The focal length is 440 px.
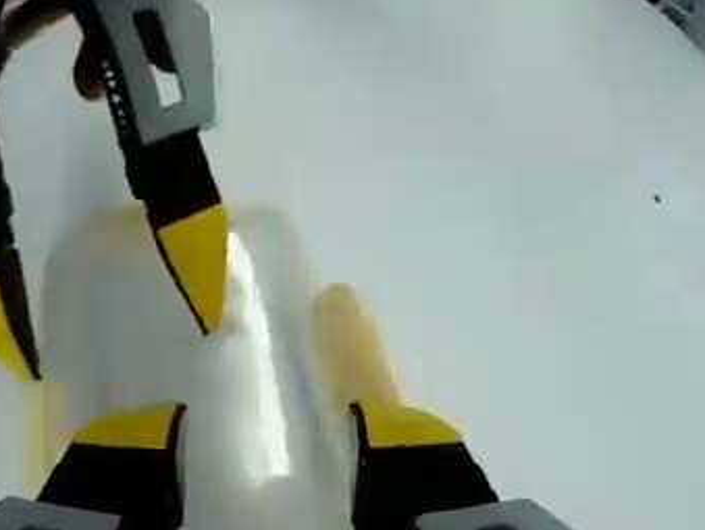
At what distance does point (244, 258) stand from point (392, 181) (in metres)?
0.114

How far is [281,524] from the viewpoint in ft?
0.597

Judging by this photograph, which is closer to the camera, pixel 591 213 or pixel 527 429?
pixel 527 429

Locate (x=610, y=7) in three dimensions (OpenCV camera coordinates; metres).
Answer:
(0.507, -0.432, 0.608)

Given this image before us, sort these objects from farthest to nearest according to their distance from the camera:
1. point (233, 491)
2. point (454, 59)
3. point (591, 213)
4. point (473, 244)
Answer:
point (454, 59) → point (591, 213) → point (473, 244) → point (233, 491)

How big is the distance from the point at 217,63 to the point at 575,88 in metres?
0.373

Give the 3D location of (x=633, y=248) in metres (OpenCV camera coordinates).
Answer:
(0.229, -0.003, 0.304)

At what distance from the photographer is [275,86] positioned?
331mm

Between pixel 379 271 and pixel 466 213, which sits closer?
pixel 379 271

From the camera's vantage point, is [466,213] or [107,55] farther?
[466,213]

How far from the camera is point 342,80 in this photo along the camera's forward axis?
34.7 cm

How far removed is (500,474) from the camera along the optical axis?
0.686ft

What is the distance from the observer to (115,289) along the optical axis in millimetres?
224

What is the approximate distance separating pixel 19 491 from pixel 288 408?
15.0cm

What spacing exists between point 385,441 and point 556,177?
0.304 meters

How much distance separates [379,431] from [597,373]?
21.7 centimetres

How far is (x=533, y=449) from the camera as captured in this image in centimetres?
21.8

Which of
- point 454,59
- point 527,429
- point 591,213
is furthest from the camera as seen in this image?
point 454,59

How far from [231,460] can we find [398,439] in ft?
0.438

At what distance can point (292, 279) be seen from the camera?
0.248m

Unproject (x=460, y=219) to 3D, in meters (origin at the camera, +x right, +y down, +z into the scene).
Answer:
(0.073, -0.029, 0.290)

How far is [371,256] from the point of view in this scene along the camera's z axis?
264mm

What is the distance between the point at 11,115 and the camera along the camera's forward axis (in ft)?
0.899
